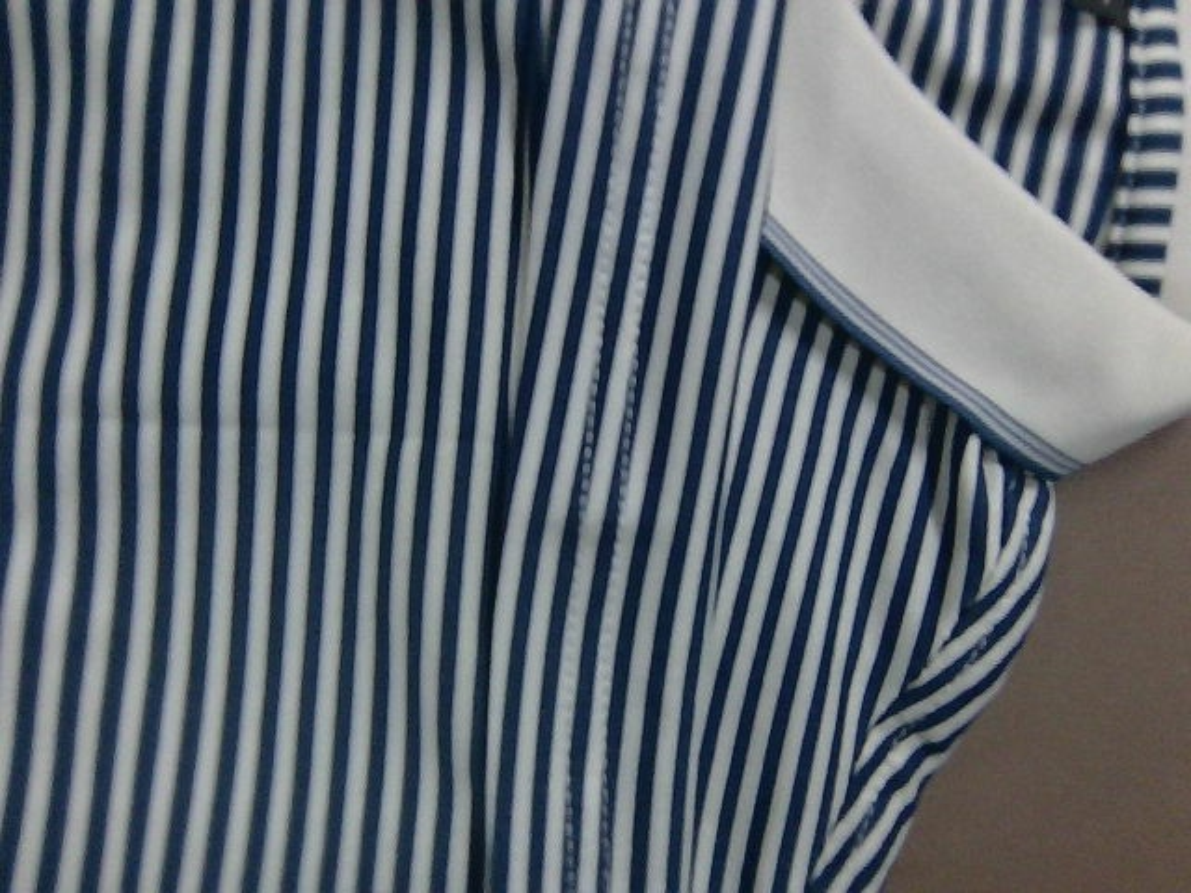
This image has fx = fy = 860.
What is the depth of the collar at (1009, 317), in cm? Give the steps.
Physical size ≈ 9.3 cm
Edge pixels: (775, 96), (1137, 438)
Size in the image = √((1137 − 775)² + (438 − 96)²) = 498 px
Distance from the camera = focal length × physical size / size in the image = 860 × 9.3 / 498 = 16.1 cm
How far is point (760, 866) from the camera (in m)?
0.162
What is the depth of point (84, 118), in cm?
14.4
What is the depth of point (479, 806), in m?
0.157
